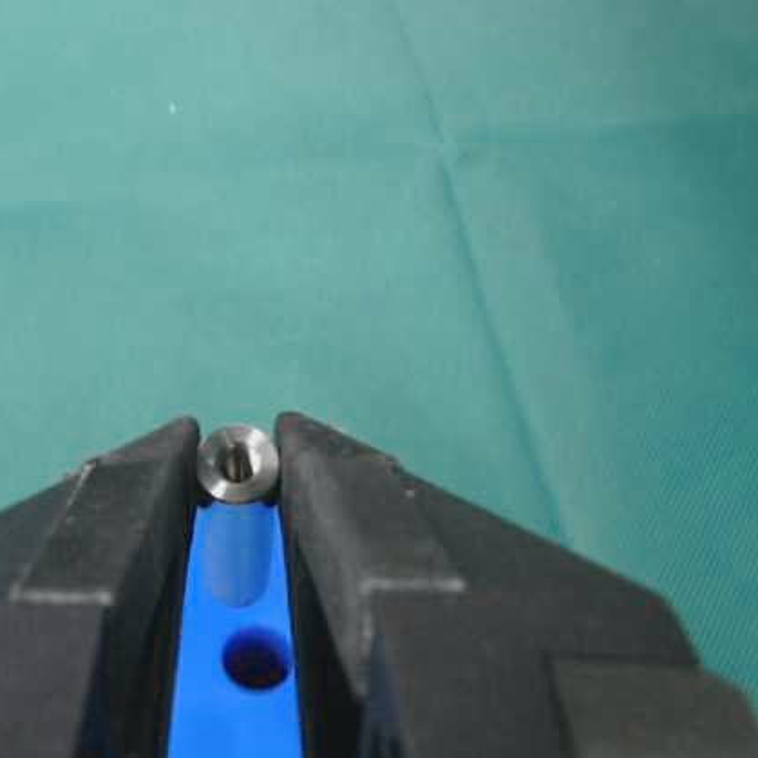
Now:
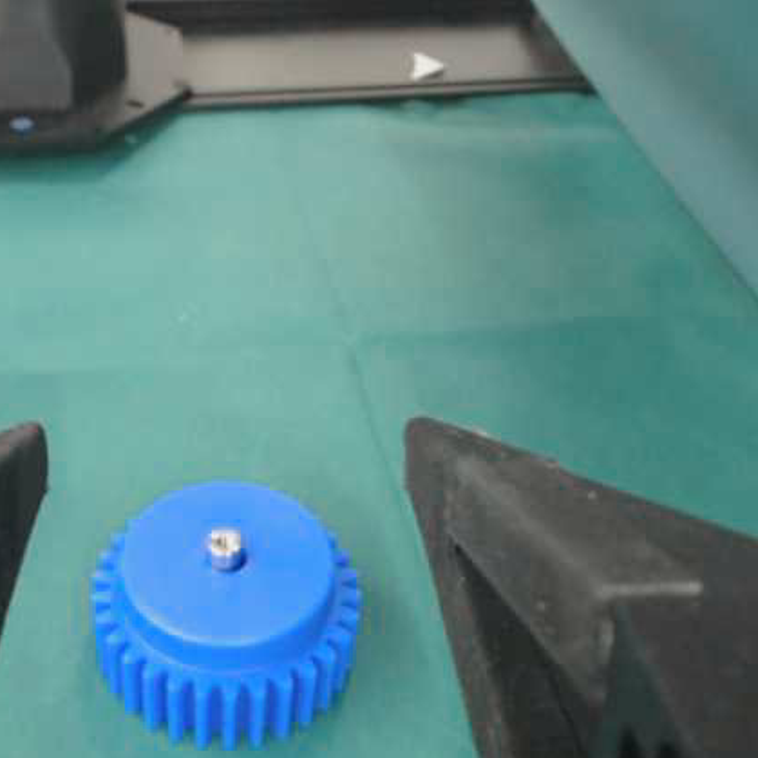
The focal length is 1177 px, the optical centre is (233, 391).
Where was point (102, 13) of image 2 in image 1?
out of view
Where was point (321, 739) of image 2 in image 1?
out of view
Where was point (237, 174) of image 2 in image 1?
out of view
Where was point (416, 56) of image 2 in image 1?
out of view
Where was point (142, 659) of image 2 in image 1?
out of view
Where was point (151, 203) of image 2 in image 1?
out of view
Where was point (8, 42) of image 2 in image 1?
out of view
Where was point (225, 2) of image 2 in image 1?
out of view
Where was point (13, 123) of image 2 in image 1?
out of view
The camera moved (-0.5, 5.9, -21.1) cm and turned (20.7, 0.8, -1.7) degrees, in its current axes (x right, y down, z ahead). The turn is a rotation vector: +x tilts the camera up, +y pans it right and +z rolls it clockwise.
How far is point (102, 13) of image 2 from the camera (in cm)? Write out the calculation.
In image 1: out of view, so can't triangulate
Depth ≈ 74.5 cm
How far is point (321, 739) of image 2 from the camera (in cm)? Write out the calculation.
In image 1: out of view, so can't triangulate
Depth ≈ 39.2 cm
